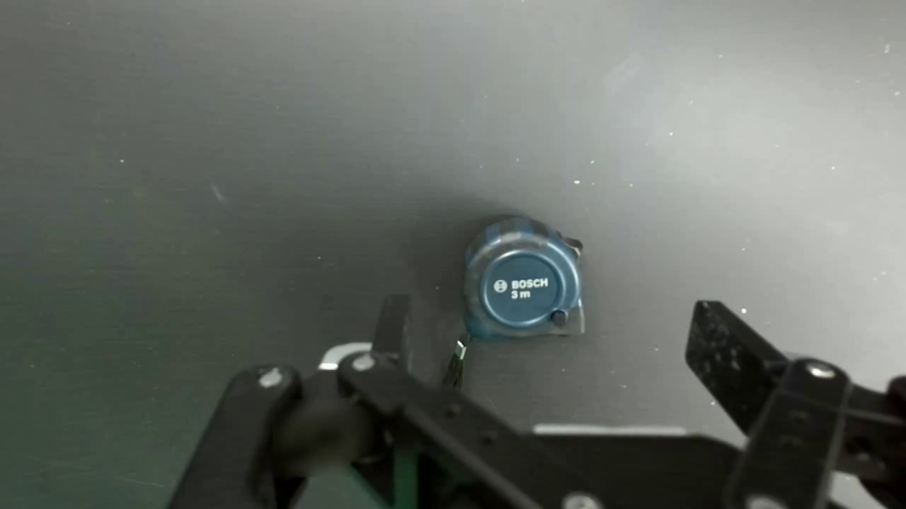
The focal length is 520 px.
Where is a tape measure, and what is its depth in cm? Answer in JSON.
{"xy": [524, 281], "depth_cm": 25.6}
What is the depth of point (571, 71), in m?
0.263
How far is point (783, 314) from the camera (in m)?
0.294
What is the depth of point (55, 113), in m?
0.280
